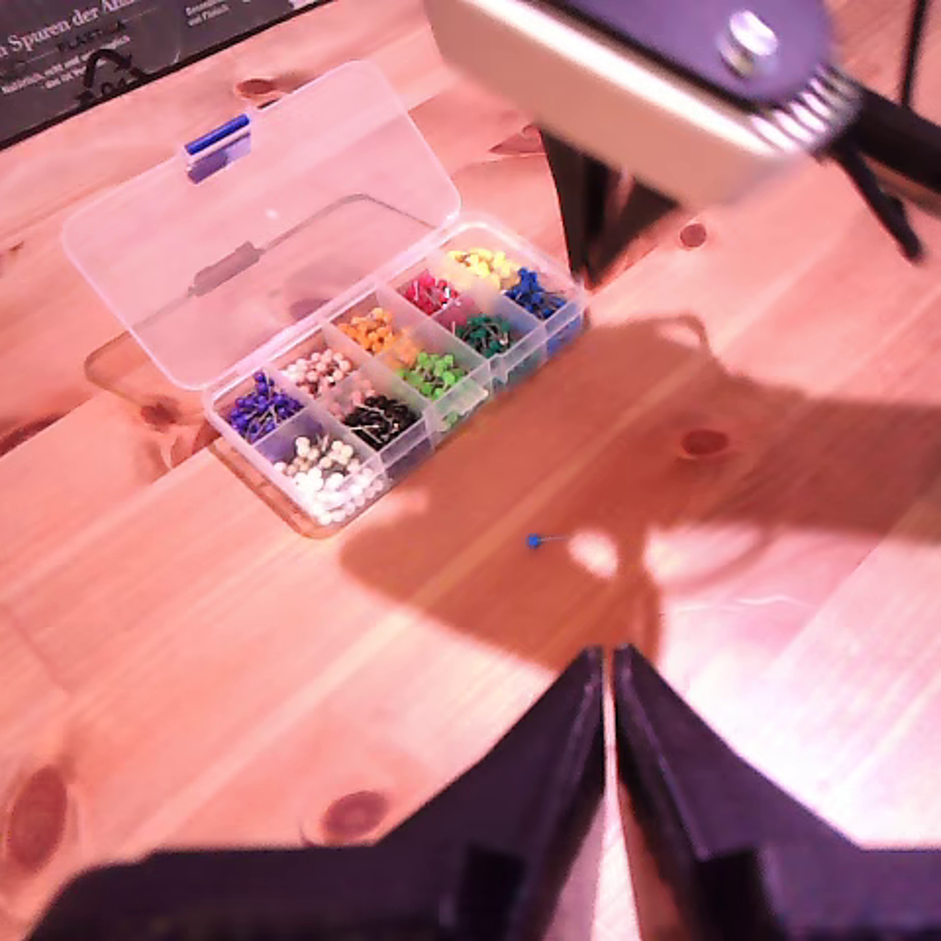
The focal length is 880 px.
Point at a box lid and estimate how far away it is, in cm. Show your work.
Location: (287, 204)
Edge pixels: (118, 315), (409, 119)
Apparent span = √((409 − 118)² + (315 − 119)²) = 351 px
Physical span ≈ 12.9 cm
Distance = focal length × physical span ÷ apparent span = 880 × 12.9 ÷ 351 = 32.3 cm
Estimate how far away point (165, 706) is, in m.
0.253
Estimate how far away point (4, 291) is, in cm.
34.3
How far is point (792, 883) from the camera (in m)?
0.054
